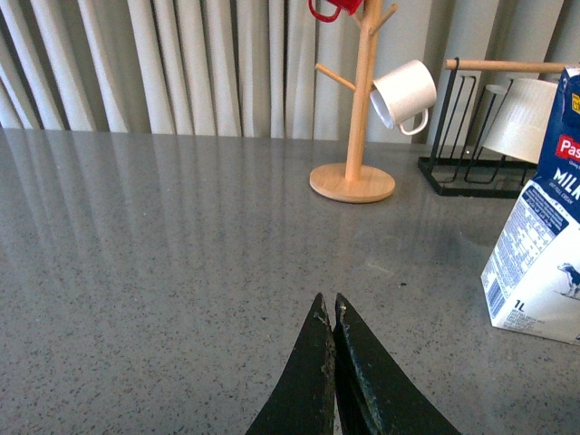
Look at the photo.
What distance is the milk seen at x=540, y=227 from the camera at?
27.3 centimetres
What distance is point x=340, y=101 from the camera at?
71.6 centimetres
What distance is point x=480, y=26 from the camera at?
63.4 centimetres
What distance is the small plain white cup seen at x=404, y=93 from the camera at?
46.3 centimetres
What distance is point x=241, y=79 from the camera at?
70.3 centimetres
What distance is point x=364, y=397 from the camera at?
6.5 centimetres
